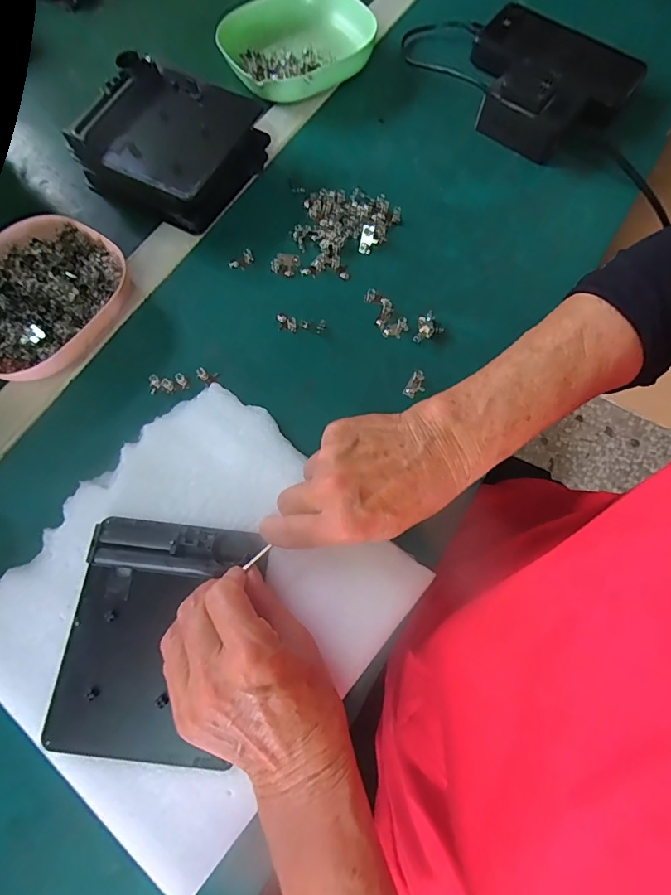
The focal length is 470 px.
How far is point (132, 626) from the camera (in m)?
0.275
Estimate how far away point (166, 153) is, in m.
0.372
